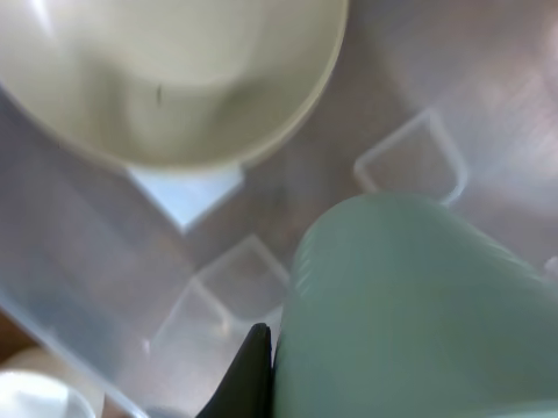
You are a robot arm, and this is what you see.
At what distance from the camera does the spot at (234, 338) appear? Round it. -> Roughly 36 centimeters.
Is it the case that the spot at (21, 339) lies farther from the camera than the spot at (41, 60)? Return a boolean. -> True
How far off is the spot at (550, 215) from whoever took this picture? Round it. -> Looks like 32 centimeters.
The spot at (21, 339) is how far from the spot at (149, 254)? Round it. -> ~16 centimeters
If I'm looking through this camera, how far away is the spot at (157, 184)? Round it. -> It's 31 centimeters away.
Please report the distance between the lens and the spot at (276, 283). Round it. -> I'd estimate 34 centimeters.
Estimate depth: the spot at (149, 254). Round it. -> 33 centimeters, roughly.
